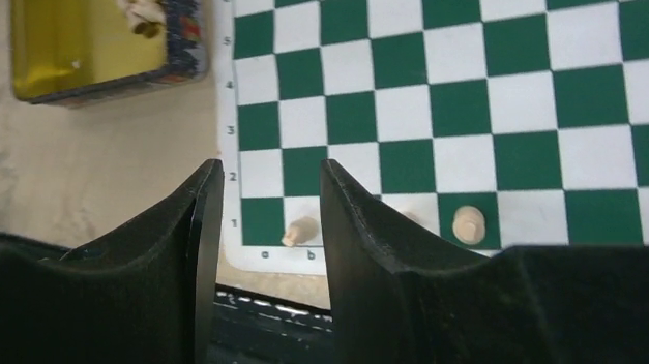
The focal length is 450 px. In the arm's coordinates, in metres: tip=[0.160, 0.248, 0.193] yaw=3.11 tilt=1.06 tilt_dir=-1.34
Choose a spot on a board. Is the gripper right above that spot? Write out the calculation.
Board: at (460, 51)
Spot straight below the gripper: (382, 169)
Error right in the image ≈ 0.055 m
Error up in the image ≈ 0.078 m
Image right, in the arm's axes = (cos(yaw), sin(yaw)) = (cos(3.11), sin(3.11)) = (-1.000, 0.032)
Image up, in the arm's axes = (-sin(yaw), cos(yaw)) = (-0.032, -1.000)
Move = error right × image right + error up × image up = 0.055 × (-1.000, 0.032) + 0.078 × (-0.032, -1.000) = (-0.057, -0.076) m
Goal = tip + move = (0.160, 0.248) + (-0.057, -0.076) = (0.103, 0.172) m
Distance to move = √((-0.057)² + (-0.076)²) = 0.095 m
Lined up (within 0.02 m)? 0.095 ≥ 0.02, so no
